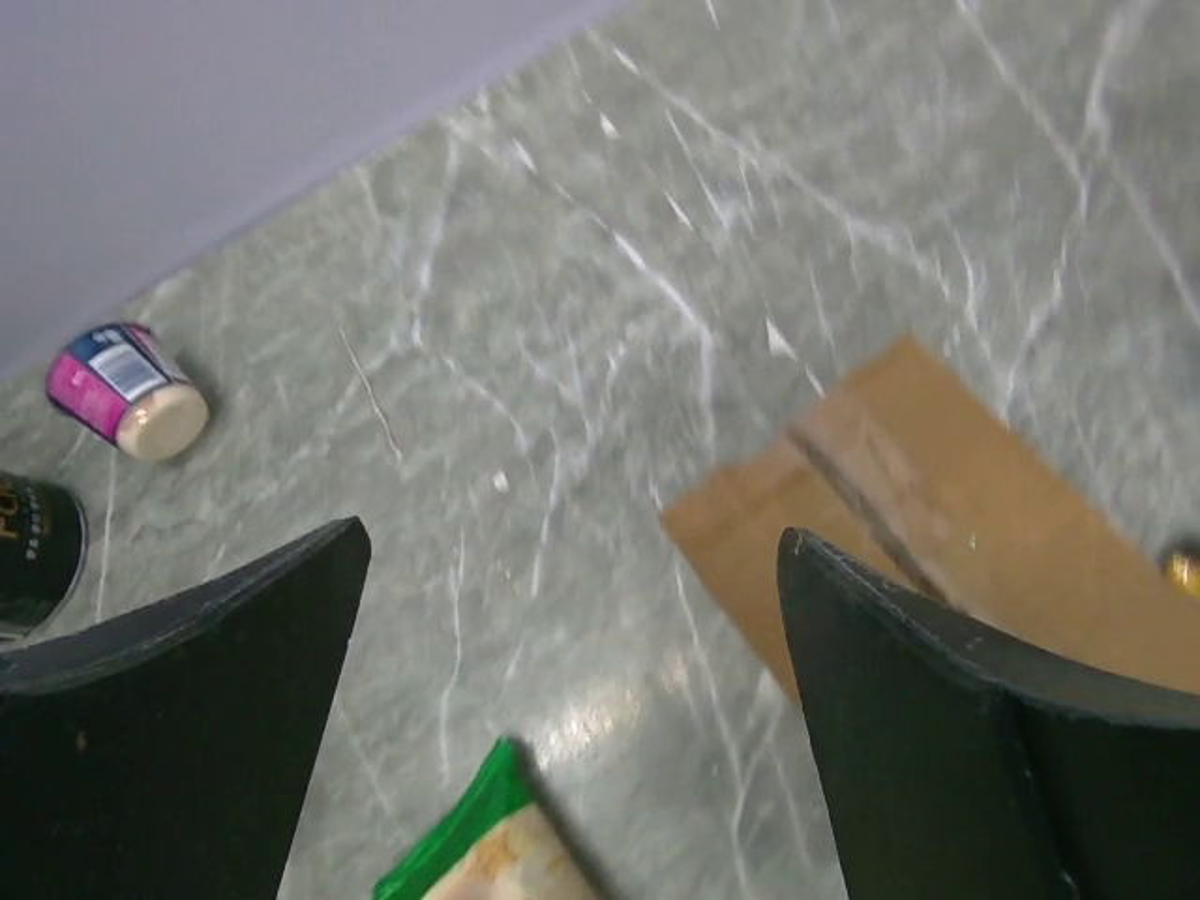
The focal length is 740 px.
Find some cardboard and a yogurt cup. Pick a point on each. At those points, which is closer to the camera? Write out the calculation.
Cardboard: pixel (897, 467), depth ≈ 24.1 cm
Yogurt cup: pixel (109, 379), depth ≈ 42.2 cm
Depths: 24.1 < 42.2
Closer to the camera: cardboard
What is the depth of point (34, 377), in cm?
51.4
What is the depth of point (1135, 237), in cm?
40.0
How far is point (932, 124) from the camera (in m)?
0.45
